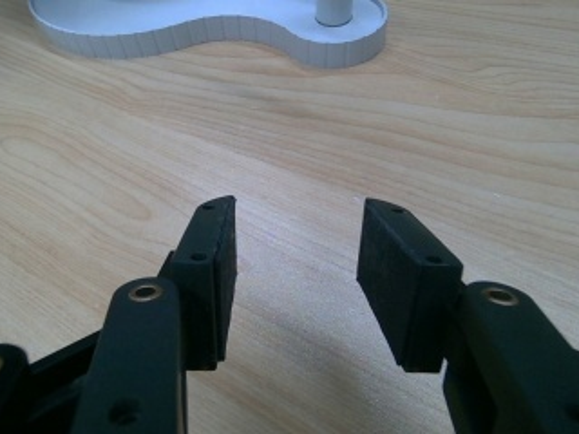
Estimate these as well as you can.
| measured distance the spot at pixel (145, 254) to the spot at pixel (236, 371) (cm) | 5.9 |
| closer to camera (the spot at pixel (145, 254) vs the spot at pixel (180, 42)) | spot at pixel (145, 254) |
| larger camera distance the spot at pixel (493, 245) or the spot at pixel (22, 143) | spot at pixel (22, 143) |
